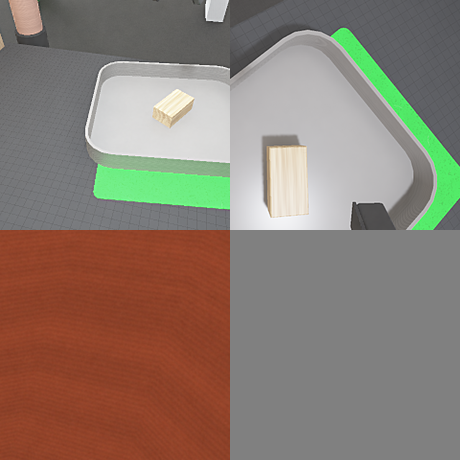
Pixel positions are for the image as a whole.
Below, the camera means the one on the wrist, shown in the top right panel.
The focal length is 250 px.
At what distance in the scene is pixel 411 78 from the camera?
0.394m

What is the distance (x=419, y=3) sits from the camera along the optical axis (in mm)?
411

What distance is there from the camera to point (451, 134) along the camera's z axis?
0.414 m

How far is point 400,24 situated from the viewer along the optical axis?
394 millimetres

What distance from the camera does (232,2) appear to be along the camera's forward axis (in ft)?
3.345

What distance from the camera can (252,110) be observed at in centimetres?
29.3

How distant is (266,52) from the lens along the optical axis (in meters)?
0.270

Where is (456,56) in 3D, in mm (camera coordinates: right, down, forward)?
(165, -91, 430)

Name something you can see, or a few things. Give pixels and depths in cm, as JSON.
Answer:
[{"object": "tray", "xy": [233, 160], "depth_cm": 28.0}, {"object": "block", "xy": [287, 181], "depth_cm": 27.4}]

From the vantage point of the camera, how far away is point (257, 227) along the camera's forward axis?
28.6 cm
